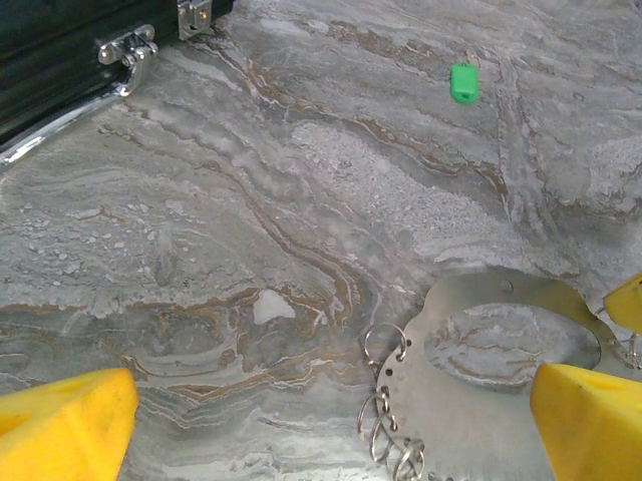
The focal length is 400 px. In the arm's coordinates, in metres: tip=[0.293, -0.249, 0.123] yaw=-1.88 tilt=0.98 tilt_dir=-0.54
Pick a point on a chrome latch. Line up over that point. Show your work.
Chrome latch: at (125, 49)
Going straight down, the gripper lands at: (258, 418)
Gap right in the picture ≈ -0.092 m
Gap up in the picture ≈ 0.173 m
Picture right, in the arm's axes = (cos(yaw), sin(yaw)) = (cos(-1.88), sin(-1.88)) = (-0.304, -0.953)
Picture up, in the arm's axes = (-sin(yaw), cos(yaw)) = (0.953, -0.304)
Move = gap right × picture right + gap up × picture up = -0.092 × (-0.304, -0.953) + 0.173 × (0.953, -0.304) = (0.193, 0.035) m
Target = tip + move = (0.293, -0.249) + (0.193, 0.035) = (0.486, -0.214) m
Distance to move = √(0.193² + 0.035²) = 0.196 m
Lined up before moving (within 0.02 m)? 0.196 ≥ 0.02, so no
